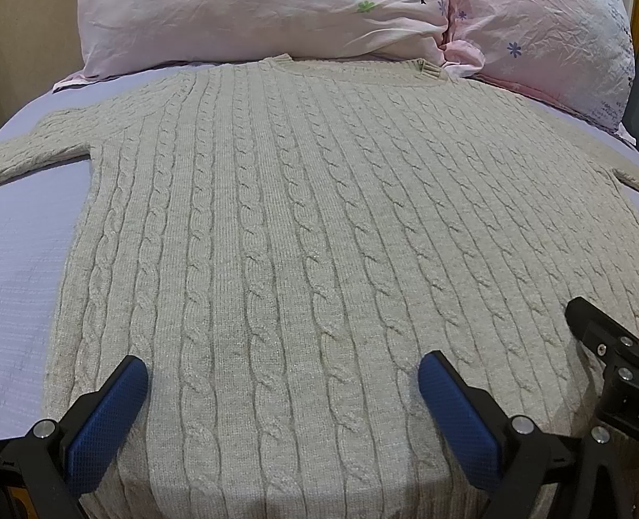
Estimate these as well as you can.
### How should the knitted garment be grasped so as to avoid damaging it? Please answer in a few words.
Gently, without snagging the knit

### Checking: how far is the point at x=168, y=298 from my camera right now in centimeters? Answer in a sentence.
From the viewpoint of this photo, the point at x=168, y=298 is 12 centimetres away.

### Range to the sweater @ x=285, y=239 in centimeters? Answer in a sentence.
The sweater @ x=285, y=239 lies at roughly 14 centimetres from the camera.

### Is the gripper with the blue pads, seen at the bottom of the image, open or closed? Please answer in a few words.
It is open

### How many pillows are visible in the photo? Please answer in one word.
Two

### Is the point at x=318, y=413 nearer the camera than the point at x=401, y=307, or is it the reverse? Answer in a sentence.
In the comparison between the point at x=318, y=413 and the point at x=401, y=307, the closer to the camera is the point at x=318, y=413.

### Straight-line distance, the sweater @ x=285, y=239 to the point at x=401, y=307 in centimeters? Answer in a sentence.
distance from the sweater @ x=285, y=239 to the point at x=401, y=307 is roughly 6 centimetres

